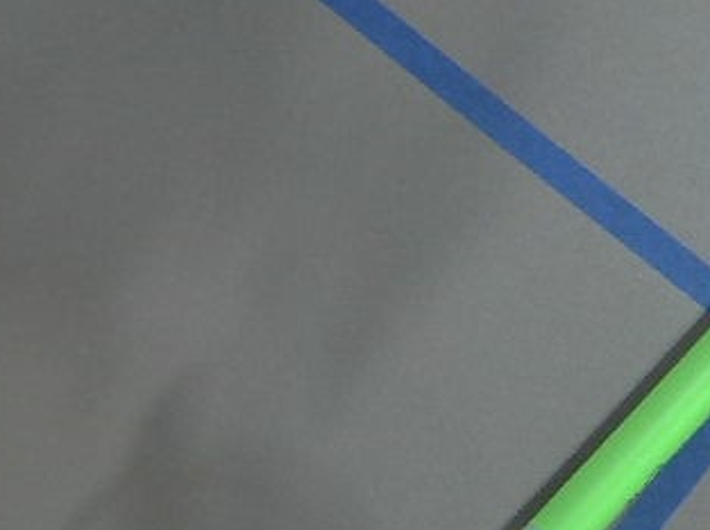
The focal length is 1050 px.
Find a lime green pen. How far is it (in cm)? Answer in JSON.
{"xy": [604, 483], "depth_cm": 27.4}
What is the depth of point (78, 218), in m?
0.287
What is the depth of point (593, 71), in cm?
29.0
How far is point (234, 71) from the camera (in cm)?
28.9
